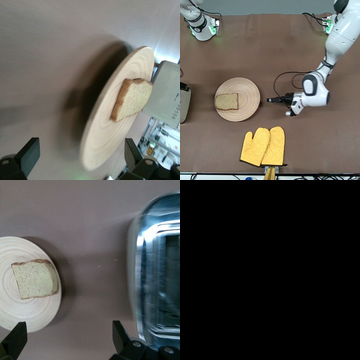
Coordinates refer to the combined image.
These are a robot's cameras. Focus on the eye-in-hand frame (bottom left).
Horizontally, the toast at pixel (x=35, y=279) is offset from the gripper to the left.
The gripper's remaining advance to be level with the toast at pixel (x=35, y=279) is 0.278 meters.
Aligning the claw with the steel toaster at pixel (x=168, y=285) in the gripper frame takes 0.145 meters to the right and 0.032 meters up.
